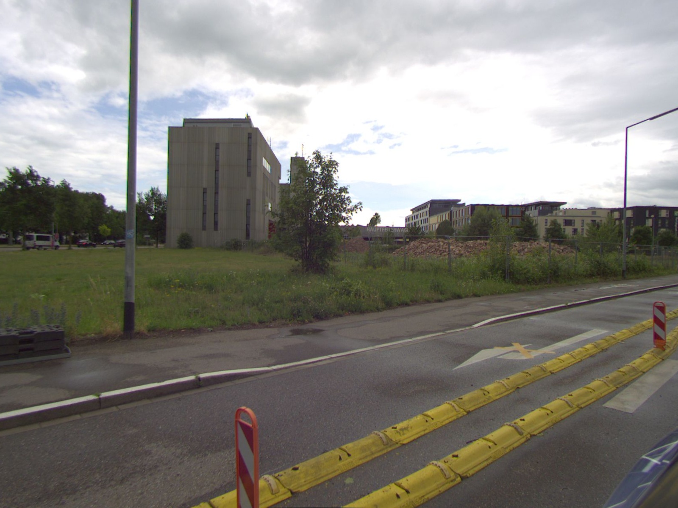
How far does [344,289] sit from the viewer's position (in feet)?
35.9

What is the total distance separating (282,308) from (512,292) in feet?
29.7

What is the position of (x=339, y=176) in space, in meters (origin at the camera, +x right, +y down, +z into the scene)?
(-0.01, -3.27, 18.41)

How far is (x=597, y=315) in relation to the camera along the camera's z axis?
34.7ft

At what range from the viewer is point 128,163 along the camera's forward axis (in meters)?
6.03

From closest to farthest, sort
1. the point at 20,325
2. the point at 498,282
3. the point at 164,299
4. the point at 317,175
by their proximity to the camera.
the point at 20,325 → the point at 164,299 → the point at 498,282 → the point at 317,175

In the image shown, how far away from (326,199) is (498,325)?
1025 cm

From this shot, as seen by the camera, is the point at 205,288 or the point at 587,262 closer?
the point at 205,288

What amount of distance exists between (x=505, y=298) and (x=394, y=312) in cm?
487

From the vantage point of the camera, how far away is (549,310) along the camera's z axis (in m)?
11.1

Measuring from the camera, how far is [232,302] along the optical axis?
9.34 meters

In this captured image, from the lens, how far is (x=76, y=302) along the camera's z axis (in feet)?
29.4

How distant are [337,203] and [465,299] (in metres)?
7.21

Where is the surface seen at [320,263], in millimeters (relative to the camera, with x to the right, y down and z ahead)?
(-787, 381, 17888)

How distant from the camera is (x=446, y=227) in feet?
265

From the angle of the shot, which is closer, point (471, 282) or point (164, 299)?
point (164, 299)

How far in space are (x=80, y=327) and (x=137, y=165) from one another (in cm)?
266

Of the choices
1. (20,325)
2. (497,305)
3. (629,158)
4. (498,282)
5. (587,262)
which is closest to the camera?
(20,325)

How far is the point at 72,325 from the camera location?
585 centimetres

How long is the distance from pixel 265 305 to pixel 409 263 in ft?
47.2

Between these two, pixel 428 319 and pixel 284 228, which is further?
pixel 284 228

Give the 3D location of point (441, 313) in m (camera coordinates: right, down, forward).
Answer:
(2.32, 1.31, 9.72)

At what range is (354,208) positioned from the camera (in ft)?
59.3
